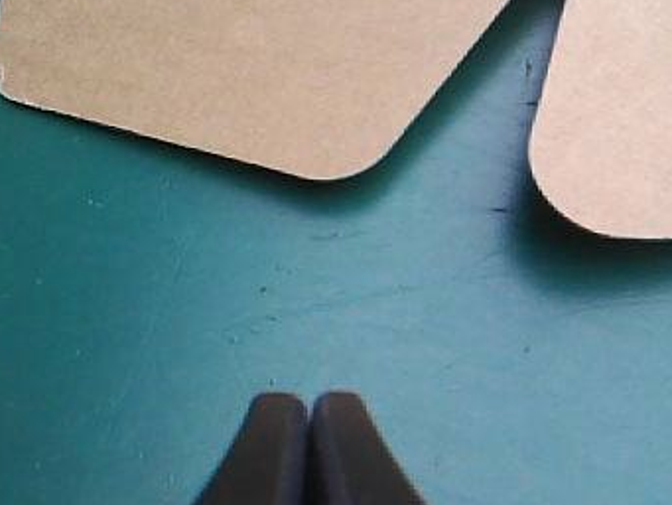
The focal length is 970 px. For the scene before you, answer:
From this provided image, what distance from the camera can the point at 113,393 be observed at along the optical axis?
242mm

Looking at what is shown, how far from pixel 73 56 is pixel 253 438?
204mm

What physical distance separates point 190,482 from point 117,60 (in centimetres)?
12.3

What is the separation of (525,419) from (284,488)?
151 mm

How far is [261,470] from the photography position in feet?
0.32

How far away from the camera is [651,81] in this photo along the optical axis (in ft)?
0.83

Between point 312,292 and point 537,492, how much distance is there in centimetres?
7.2

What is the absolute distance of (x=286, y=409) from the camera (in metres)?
0.11

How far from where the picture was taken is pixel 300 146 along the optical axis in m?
0.26

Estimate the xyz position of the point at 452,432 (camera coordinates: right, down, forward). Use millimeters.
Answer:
(27, 43, 235)

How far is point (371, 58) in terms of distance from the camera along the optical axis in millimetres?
267

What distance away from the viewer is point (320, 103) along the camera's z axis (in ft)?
0.87

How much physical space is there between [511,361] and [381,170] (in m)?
0.06

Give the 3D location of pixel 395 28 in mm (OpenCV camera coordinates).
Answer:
(16, -62, 269)

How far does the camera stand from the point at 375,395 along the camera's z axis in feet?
0.79

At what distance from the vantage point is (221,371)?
24.3 centimetres

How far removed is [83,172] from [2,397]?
0.212 feet

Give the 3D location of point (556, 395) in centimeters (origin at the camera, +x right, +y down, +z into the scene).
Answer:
(5.3, 3.4, 23.8)
